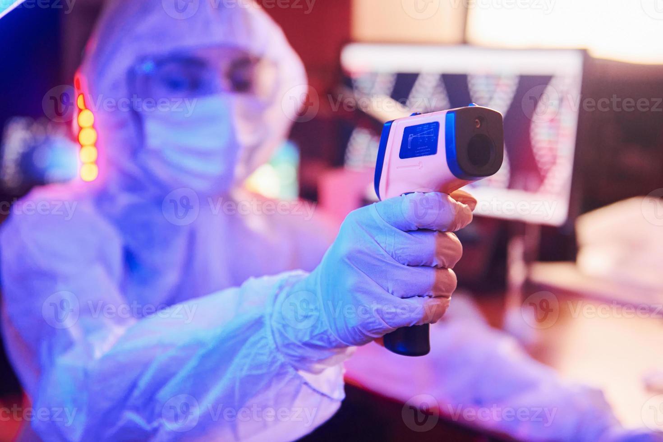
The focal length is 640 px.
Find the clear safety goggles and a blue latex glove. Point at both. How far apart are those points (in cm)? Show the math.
Clear safety goggles: at (204, 74), depth ≈ 64.4 cm
Blue latex glove: at (376, 277), depth ≈ 42.4 cm
Difference across the image ≈ 24.2 cm
Depth difference = 64.4 - 42.4 = 22.0 cm
Total distance = sqrt(difference across the image^2 + depth difference^2) = sqrt(24.2^2 + 22.0^2) = 32.7 cm
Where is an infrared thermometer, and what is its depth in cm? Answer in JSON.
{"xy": [436, 169], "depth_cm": 39.7}
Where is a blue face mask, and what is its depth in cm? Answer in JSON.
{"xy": [191, 145], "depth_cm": 63.5}
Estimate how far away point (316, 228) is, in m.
0.775
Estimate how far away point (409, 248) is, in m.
0.412
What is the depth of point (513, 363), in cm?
62.8
